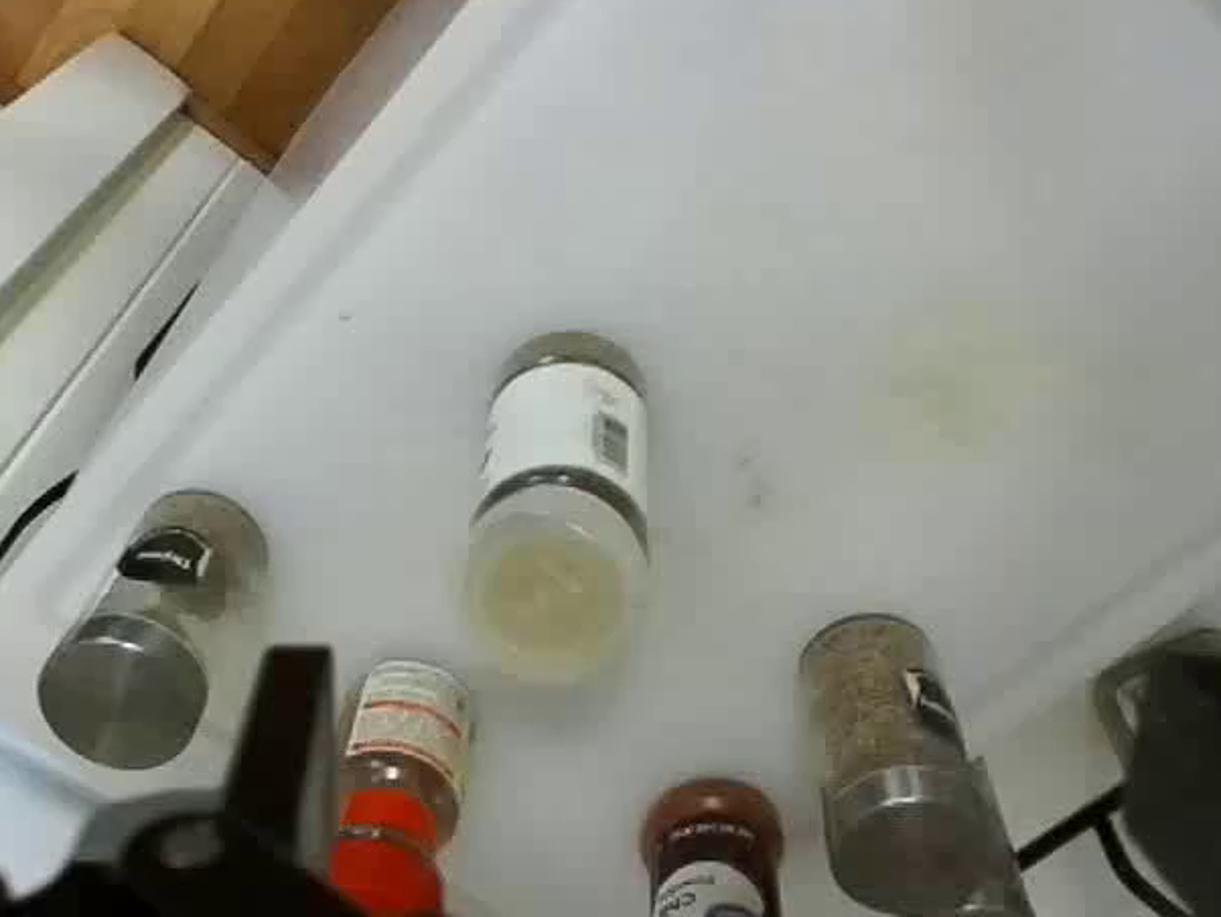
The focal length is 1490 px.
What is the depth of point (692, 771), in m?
0.506
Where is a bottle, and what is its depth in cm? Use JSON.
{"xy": [710, 824], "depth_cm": 49.0}
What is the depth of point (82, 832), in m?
0.564
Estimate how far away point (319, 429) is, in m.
0.455
